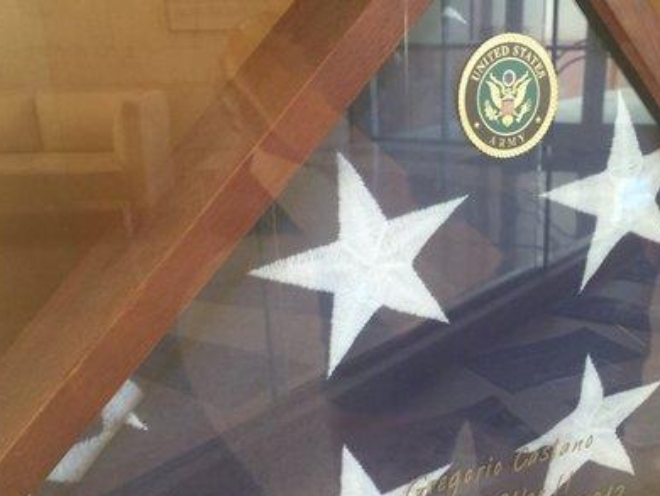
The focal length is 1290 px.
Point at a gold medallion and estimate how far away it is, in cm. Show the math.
Pixel: (508, 95)
Edges: (498, 156), (518, 34)
Span in pixels = √((518 - 498)² + (156 - 34)²) = 124 px
Real span ≈ 5.1 cm
Distance from the camera = focal length × real span / span in pixels = 1290 × 5.1 / 124 = 53.1 cm
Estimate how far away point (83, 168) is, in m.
0.505
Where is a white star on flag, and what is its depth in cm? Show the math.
Pixel: (366, 263)
Edges: (327, 373), (466, 197)
Span in pixels = √((466 - 327)² + (373 - 197)²) = 224 px
Real span ≈ 9.2 cm
Distance from the camera = focal length × real span / span in pixels = 1290 × 9.2 / 224 = 53.0 cm
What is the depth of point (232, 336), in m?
0.510
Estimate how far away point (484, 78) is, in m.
0.519
